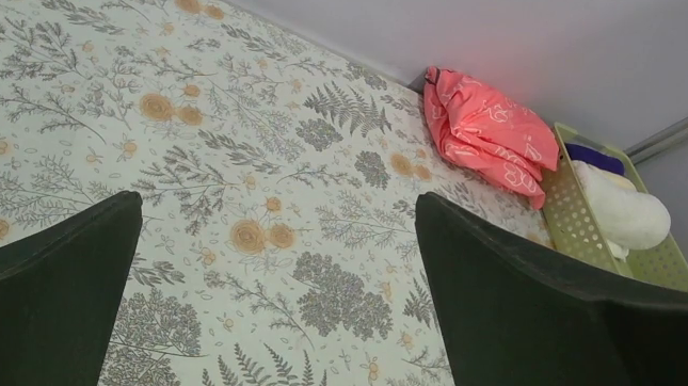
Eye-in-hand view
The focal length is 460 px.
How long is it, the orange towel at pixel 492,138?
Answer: Tip to tip, the orange towel at pixel 492,138 measures about 23.8 cm.
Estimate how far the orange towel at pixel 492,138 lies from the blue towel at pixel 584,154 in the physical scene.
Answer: The direct distance between the blue towel at pixel 584,154 and the orange towel at pixel 492,138 works out to 23.8 cm.
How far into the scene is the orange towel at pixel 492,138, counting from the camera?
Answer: The z-distance from the camera to the orange towel at pixel 492,138 is 72.1 cm.
